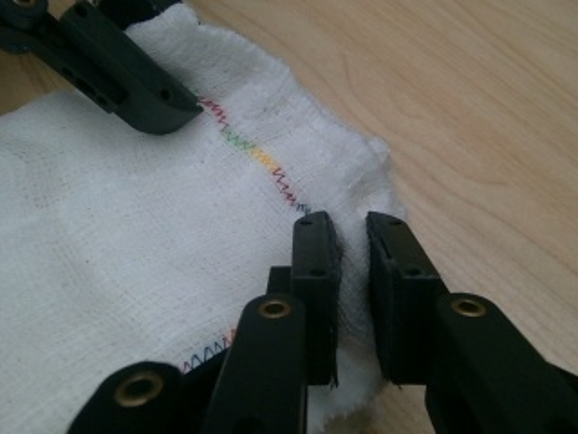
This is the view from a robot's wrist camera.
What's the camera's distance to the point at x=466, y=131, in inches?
5.2 in
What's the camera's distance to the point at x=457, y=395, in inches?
2.3 in
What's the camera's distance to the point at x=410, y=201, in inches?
4.8 in
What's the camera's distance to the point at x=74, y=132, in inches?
4.3 in
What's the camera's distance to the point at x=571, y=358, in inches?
3.9 in
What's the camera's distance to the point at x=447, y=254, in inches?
4.5 in
